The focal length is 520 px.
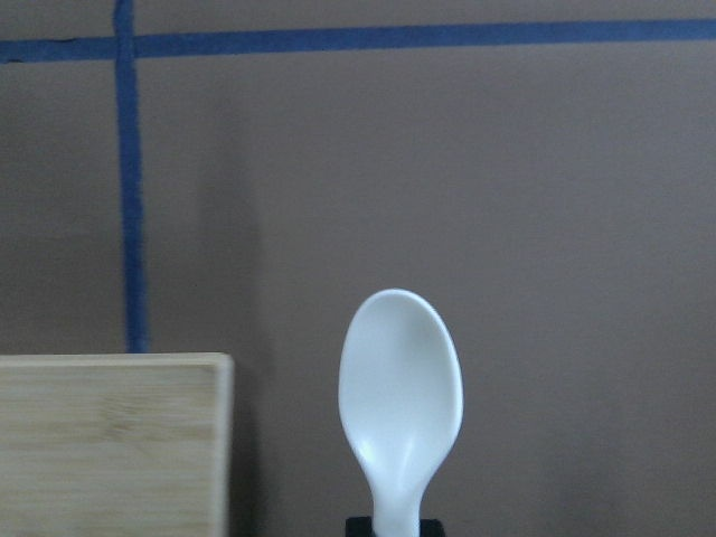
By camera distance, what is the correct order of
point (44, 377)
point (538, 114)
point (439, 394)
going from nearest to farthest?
point (439, 394) → point (44, 377) → point (538, 114)

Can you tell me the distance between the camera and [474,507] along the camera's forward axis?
0.25m

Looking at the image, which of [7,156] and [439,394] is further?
[7,156]

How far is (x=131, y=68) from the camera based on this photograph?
23.3 cm

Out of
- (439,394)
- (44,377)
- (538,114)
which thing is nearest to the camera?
(439,394)

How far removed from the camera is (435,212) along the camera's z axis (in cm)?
24.1

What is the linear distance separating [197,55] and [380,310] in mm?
151

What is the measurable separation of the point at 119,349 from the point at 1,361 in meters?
0.05

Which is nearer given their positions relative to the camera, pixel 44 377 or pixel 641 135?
pixel 44 377

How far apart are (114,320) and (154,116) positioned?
9.3 cm

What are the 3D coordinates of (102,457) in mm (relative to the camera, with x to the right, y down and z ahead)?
(-107, 78, 218)

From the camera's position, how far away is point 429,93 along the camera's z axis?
9.43 inches

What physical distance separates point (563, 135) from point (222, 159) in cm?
15.8

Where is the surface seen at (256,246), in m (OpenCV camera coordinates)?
(-0.046, -0.011, 0.238)

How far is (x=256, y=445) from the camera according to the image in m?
0.24

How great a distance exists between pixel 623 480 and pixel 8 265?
0.30m

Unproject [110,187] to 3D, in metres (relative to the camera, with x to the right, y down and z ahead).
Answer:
(-0.112, -0.038, 0.234)

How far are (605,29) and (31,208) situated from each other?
27.6cm

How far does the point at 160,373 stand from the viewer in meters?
0.22

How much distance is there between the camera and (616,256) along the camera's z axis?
0.810ft

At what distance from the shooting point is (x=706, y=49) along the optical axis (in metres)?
0.25

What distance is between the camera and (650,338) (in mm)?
249
